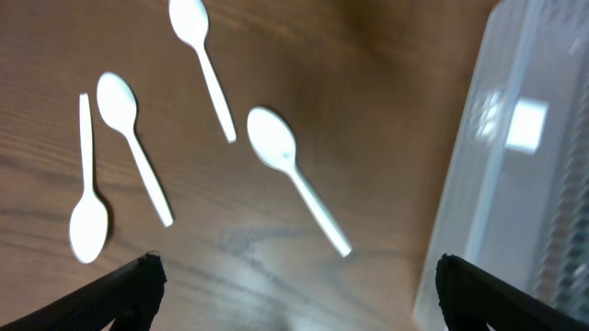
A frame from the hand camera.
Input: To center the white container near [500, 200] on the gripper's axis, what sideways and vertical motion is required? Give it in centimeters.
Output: right by 20.1 centimeters, then down by 8.8 centimeters
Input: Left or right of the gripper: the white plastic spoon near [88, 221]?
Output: left
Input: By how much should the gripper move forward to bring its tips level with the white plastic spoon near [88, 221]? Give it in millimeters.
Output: ~168 millimeters
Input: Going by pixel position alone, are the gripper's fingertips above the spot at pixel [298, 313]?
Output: yes
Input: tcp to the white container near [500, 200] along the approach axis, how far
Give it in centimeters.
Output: ~17.8 centimeters
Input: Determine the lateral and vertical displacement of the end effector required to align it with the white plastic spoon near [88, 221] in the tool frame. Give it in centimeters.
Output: left by 20.6 centimeters, then down by 10.6 centimeters
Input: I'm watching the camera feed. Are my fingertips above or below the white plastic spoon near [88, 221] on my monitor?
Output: below
